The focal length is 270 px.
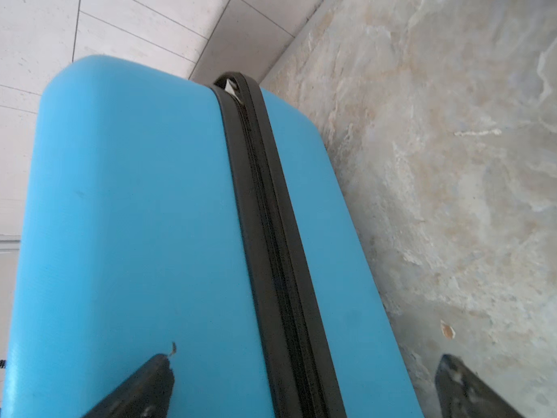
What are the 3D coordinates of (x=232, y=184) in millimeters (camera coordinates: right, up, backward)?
(-25, 12, -156)

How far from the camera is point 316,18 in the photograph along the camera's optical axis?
0.302 m

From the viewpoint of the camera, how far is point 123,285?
10.7 centimetres

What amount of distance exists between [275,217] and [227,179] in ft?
0.109

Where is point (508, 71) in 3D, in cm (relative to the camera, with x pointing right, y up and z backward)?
(14.5, 8.1, -16.3)

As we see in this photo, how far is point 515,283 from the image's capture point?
0.506ft

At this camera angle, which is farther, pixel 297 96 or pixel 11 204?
pixel 11 204

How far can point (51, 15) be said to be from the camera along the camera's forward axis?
28.8 cm

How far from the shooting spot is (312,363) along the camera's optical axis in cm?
12.7

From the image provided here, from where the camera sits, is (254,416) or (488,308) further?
(488,308)

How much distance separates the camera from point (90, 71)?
5.71 inches

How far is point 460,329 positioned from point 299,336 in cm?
12.4

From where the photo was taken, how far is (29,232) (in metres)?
0.116

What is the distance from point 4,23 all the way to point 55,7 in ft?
0.175

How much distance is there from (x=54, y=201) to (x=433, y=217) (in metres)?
0.219

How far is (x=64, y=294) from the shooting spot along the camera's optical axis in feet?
0.333

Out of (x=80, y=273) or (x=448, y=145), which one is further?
(x=448, y=145)

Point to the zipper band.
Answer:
(271, 227)
